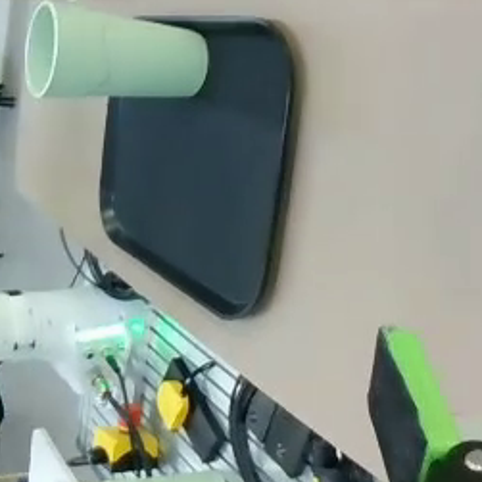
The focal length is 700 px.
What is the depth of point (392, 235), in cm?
45.4
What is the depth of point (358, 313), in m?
0.479
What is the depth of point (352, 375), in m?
0.480
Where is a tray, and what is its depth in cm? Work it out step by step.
Pixel: (204, 173)
Edges: (180, 291), (215, 17)
Apparent size = sqrt((215 - 180)^2 + (291 - 17)^2) = 276 px
Real size ≈ 26.6 cm
Depth = focal length * real size / apparent size = 700 * 26.6 / 276 = 67.5 cm
